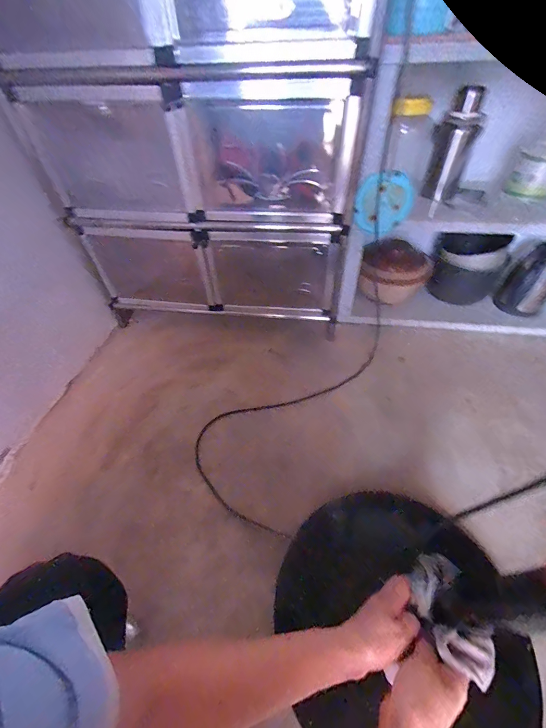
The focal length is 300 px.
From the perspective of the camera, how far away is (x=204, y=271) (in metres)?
0.870

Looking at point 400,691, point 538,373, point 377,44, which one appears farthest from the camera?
point 538,373

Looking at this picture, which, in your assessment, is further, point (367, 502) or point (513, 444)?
point (513, 444)

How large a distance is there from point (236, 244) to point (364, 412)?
1.921 ft

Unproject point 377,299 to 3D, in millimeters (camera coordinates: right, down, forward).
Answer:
(357, -220, 1019)

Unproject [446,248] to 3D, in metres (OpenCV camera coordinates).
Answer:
(0.546, -0.365, 0.940)

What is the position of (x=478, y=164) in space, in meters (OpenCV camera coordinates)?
(0.544, -0.530, 0.791)

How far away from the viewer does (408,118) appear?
771mm

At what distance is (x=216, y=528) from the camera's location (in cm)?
64.7

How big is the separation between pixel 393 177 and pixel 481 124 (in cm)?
26.3

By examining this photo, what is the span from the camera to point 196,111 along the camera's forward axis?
0.586 meters

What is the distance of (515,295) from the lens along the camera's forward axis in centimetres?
96.8

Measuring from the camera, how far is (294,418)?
0.814m

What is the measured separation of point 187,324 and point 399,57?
0.840m

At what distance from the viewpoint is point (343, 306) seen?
97.3cm

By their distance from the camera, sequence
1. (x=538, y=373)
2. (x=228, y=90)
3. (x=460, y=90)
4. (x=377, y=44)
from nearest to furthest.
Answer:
1. (x=377, y=44)
2. (x=228, y=90)
3. (x=460, y=90)
4. (x=538, y=373)

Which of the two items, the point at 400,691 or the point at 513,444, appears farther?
the point at 513,444

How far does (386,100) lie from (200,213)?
471 mm

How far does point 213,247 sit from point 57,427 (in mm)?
653

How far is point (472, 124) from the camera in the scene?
2.399 ft

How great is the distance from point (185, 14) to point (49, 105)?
0.325m

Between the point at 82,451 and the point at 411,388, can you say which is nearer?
the point at 82,451

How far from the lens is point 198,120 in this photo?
596 mm
